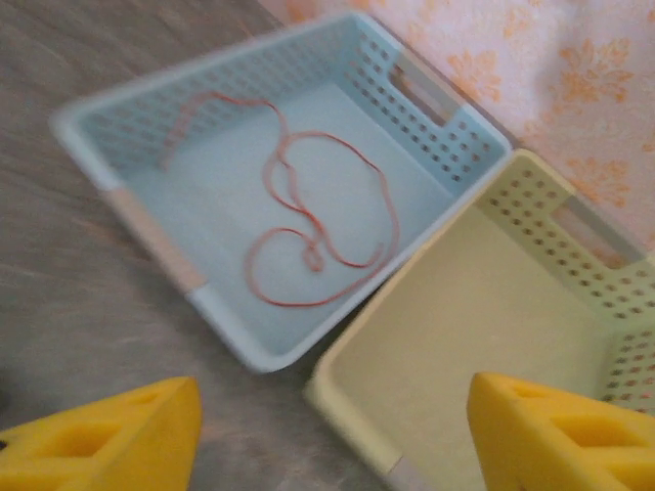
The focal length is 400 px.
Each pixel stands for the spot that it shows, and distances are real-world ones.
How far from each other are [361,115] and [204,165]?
0.597 feet

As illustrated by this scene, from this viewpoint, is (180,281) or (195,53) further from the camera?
(195,53)

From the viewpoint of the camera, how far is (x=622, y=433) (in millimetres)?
66

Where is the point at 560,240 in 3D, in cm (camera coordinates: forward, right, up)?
(38.4, 22.1, 0.1)

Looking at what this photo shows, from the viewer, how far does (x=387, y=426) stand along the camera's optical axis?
0.963ft

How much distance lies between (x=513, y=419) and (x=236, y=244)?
27.7 cm

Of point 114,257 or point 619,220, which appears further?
point 619,220

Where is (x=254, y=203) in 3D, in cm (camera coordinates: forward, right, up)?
(34.8, -6.7, 3.4)

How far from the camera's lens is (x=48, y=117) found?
1.093 ft

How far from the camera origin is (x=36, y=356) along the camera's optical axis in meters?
0.255

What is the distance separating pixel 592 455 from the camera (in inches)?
2.31

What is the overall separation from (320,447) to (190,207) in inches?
8.27

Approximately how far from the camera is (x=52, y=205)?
0.301m

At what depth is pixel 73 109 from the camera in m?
0.248

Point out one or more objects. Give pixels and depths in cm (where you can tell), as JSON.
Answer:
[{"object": "orange-red wire", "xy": [316, 223]}, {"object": "pale-blue perforated plastic basket", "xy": [430, 134], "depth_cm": 39.8}]

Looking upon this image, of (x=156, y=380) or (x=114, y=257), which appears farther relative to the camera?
(x=114, y=257)

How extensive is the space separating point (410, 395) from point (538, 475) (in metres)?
0.259

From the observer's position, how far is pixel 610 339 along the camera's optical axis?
387 mm
